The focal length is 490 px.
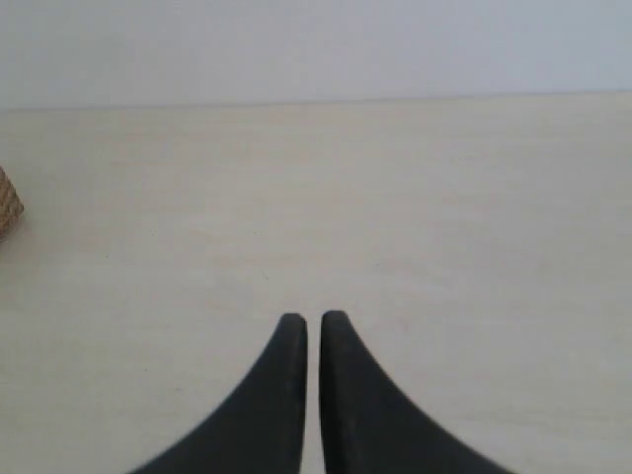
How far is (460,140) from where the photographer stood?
547mm

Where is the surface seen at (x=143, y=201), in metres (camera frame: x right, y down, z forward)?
(-0.176, -0.016, 0.504)

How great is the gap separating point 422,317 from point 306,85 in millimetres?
408

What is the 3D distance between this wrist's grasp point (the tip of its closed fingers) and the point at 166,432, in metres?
0.218

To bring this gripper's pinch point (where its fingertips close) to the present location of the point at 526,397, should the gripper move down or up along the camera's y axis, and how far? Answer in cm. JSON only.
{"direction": "down", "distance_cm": 7.5}

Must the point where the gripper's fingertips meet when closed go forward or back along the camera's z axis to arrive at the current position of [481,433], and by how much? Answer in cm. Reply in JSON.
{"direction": "forward", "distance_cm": 15.6}

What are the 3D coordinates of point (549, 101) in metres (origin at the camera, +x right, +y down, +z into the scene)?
(0.290, -0.143, 0.605)

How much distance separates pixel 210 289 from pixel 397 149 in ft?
0.883

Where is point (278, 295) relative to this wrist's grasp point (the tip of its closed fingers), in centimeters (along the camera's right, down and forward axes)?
(-2.7, 2.9, 25.6)

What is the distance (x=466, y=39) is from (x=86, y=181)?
47.4 centimetres

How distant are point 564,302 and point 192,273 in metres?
0.285

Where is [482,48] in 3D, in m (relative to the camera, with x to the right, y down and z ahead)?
(0.204, -0.205, 0.596)

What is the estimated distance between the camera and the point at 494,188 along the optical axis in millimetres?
465

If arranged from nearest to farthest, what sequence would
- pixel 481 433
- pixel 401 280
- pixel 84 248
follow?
pixel 481 433 < pixel 401 280 < pixel 84 248

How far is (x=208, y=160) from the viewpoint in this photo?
1.850 ft

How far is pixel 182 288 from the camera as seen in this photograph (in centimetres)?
39.3

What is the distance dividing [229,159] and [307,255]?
202 mm

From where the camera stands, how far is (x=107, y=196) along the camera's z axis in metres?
0.519

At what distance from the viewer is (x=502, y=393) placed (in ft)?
0.965

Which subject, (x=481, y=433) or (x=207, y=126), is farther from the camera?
(x=207, y=126)

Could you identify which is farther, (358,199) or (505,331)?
(358,199)

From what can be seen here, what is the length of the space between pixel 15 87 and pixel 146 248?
46.2 centimetres

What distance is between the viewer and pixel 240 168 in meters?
0.542

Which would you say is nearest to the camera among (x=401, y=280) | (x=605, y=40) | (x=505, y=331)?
(x=505, y=331)

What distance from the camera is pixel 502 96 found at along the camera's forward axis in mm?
629

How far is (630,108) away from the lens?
57.2 cm

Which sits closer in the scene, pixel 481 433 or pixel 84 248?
pixel 481 433
